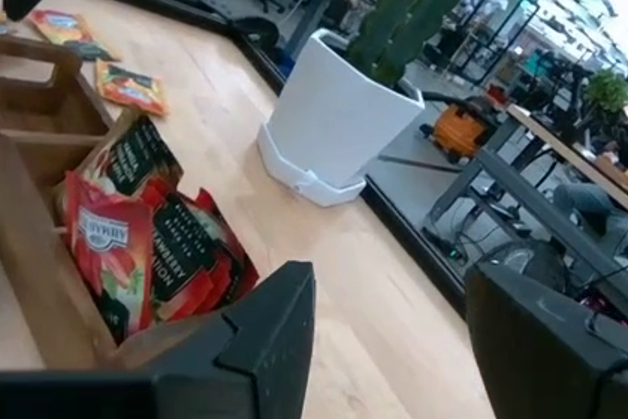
* **lateral correction for the red sachets near (108, 247):** left
* **viewer distance to the red sachets near (108, 247) (cm):** 21.0
